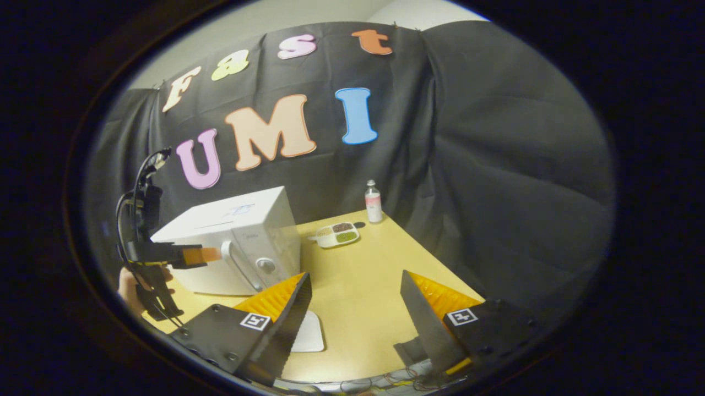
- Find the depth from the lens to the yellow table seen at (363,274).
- 17.2 inches
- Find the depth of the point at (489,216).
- 22.6 inches
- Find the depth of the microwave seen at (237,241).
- 11.7 inches
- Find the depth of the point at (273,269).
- 13.0 inches
